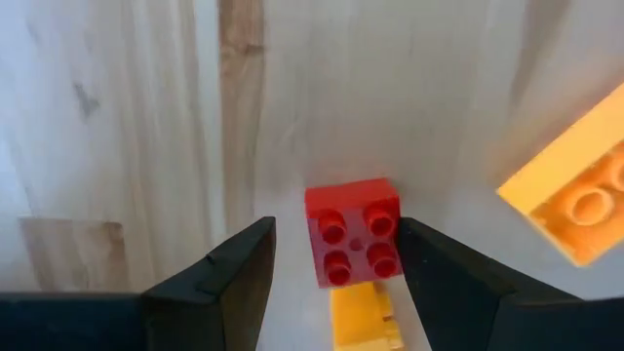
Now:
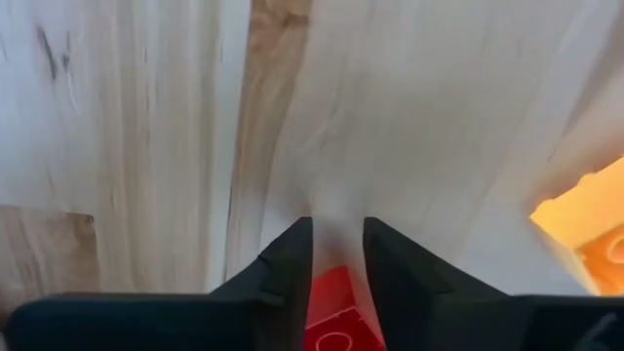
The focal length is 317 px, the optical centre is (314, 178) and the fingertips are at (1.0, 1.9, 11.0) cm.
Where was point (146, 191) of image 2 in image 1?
[159, 198]
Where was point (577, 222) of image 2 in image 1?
[532, 187]
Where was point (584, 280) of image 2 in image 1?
[553, 244]
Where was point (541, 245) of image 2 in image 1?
[516, 216]
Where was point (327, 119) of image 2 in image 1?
[292, 122]
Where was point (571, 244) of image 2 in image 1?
[527, 209]
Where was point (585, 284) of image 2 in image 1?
[556, 248]
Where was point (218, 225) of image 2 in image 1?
[218, 220]
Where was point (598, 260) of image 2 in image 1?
[561, 224]
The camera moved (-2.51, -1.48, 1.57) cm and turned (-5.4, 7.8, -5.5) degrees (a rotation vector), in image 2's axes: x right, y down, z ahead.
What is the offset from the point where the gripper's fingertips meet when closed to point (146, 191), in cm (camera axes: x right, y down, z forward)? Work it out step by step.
Match in image 1: (159, 198)
Lens distortion: small
Without the rotation = (159, 198) rotated by (5.4, -7.8, 5.5) degrees = (101, 150)
Parallax in x = 101 - 146 = -45 px
Pixels from centre = 101 - 314 = -213 px
Depth = (focal length * move right - pixels from centre * move ahead) / parallax = (317 * (-2.51) - (-213) * 1.57) / (-45) = (-795.67 - (-334.41)) / (-45) = -461.26 / (-45) = 10.3 cm
Right of the camera = (x - centre x) * depth / focal length = (146 - 314) * 10.3 / 317 = -5.5 cm
Down from the camera = (y - centre y) * depth / focal length = (191 - 178) * 10.3 / 317 = 0.4 cm
From the fingertips = (right, down, depth) - fingertips = (-5.5, 0.4, 10.3) - (1.0, 1.9, 11.0) = (-6.5, -1.5, -0.7) cm
Between the fingers? no
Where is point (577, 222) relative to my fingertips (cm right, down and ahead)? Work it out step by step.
Match in image 1: (532, 187)
Lens distortion: small
Without the rotation = (532, 187) rotated by (5.4, -7.8, 5.5) degrees = (473, 175)
Parallax in x = 473 - 577 = -104 px
Pixels from centre = 473 - 314 = 159 px
Depth = (focal length * move right - pixels from centre * move ahead) / parallax = (317 * (-2.51) - 159 * 1.57) / (-104) = (-795.67 - 249.63) / (-104) = -1045.3 / (-104) = 10.1 cm
Right of the camera = (x - centre x) * depth / focal length = (577 - 314) * 10.1 / 317 = 8.4 cm
Down from the camera = (y - centre y) * depth / focal length = (222 - 178) * 10.1 / 317 = 1.4 cm
From the fingertips = (right, down, depth) - fingertips = (8.4, 1.4, 10.1) - (1.0, 1.9, 11.0) = (7.4, -0.5, -0.9) cm
Between the fingers? no
